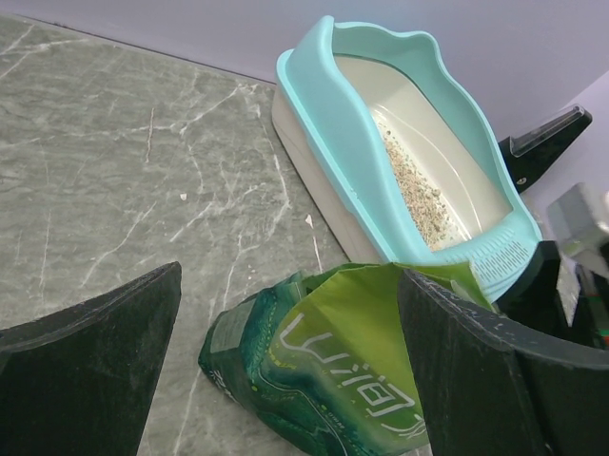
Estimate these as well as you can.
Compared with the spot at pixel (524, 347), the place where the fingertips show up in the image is higher.
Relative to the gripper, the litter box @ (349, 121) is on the right.
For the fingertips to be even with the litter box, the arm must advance 12.5 inches.
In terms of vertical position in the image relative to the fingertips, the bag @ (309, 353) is further down.
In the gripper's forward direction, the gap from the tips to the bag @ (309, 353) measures 0.5 inches.
